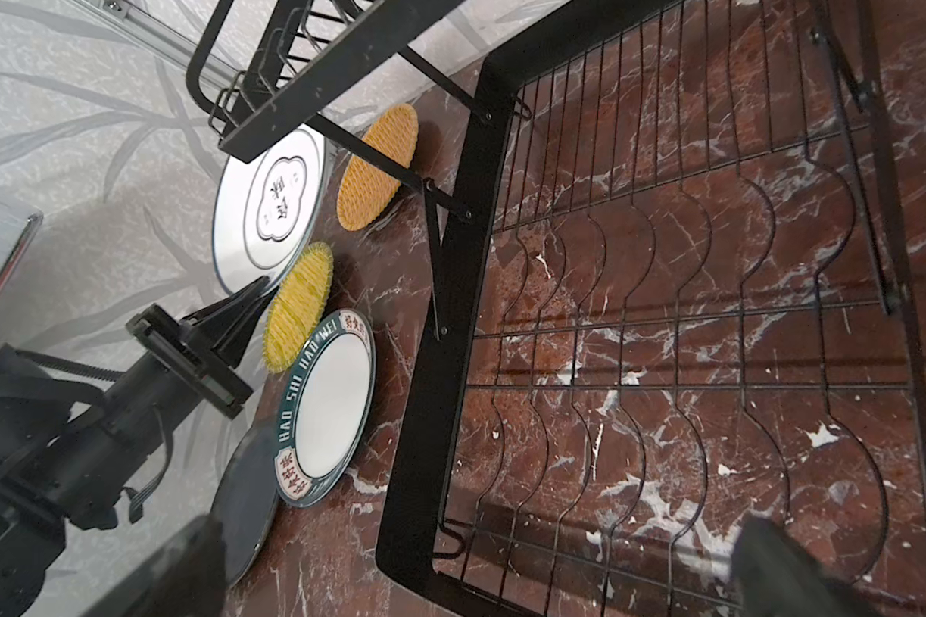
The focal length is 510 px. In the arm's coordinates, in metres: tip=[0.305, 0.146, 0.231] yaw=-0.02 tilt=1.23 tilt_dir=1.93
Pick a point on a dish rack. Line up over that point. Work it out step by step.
Dish rack: pixel (671, 371)
Where the gripper would land: (841, 593)
Gap right in the picture ≈ -0.054 m
Gap up in the picture ≈ 0.110 m
Picture right, in the arm's axes = (cos(yaw), sin(yaw)) = (cos(-0.02), sin(-0.02)) = (1.000, -0.020)
Picture up, in the arm's axes = (-sin(yaw), cos(yaw)) = (0.020, 1.000)
Move = gap right × picture right + gap up × picture up = -0.054 × (1.000, -0.020) + 0.110 × (0.020, 1.000) = (-0.052, 0.111) m
New position = tip + move = (0.305, 0.146) + (-0.052, 0.111) = (0.253, 0.257) m
Distance to move = √((-0.052)² + 0.111²) = 0.123 m
Lined up to begin with (within 0.02 m)? 0.123 ≥ 0.02, so no
